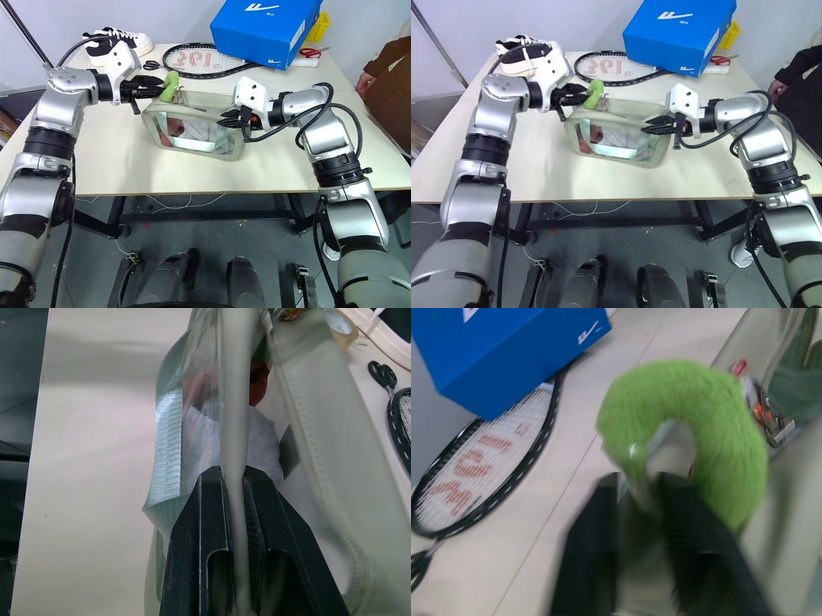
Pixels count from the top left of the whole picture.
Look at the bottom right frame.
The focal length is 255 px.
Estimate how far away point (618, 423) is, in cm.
8.5
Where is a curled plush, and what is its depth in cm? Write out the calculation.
Pixel: (713, 436)
Opposite edges: (608, 391), (767, 470)
Apparent size = √((767 - 608)² + (470 - 391)²) = 178 px
Actual size ≈ 5.8 cm
Depth = focal length × actual size / apparent size = 255 × 5.8 / 178 = 8.3 cm
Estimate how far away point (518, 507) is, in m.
0.348
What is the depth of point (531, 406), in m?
0.477
